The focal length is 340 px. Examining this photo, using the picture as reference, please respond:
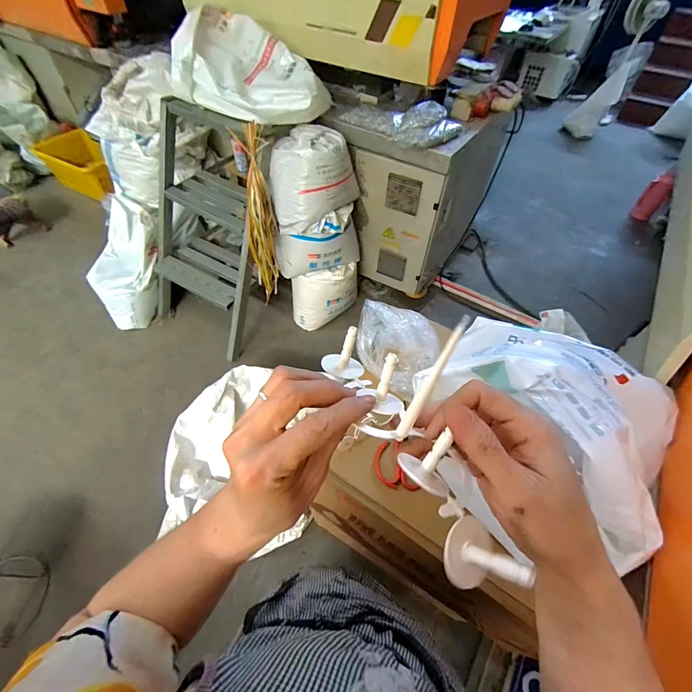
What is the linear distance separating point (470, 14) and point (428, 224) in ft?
2.044

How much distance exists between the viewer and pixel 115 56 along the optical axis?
1536 mm

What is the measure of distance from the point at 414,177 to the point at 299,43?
2.139 feet

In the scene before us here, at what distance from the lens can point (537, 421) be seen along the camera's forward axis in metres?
0.198

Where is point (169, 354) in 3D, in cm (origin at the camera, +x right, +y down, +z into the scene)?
(-84.3, 4.3, 161.1)

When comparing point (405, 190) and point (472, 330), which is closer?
point (472, 330)

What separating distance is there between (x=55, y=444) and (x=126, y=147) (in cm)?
122.3

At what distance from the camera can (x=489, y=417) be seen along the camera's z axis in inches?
8.17

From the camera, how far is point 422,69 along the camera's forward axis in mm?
1130

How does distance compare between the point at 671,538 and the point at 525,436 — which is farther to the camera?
the point at 671,538

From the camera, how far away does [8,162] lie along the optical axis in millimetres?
1892

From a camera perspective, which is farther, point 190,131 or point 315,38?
point 190,131

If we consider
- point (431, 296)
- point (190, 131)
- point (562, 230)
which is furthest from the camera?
point (562, 230)

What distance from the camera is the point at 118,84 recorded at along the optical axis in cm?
136.4

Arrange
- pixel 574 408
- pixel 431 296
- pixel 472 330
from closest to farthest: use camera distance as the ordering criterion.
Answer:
pixel 574 408, pixel 472 330, pixel 431 296

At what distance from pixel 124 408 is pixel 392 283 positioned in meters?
1.287

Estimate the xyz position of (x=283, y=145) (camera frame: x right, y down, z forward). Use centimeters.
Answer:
(-21.6, -69.6, 116.9)

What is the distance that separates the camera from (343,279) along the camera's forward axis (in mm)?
1506

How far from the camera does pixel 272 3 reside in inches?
46.99

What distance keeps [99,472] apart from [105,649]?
132.4 cm

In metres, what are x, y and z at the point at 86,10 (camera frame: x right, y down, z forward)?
(-1.155, -1.491, 1.500)

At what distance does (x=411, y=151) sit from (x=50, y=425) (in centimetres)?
172.4

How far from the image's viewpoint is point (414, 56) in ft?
3.609
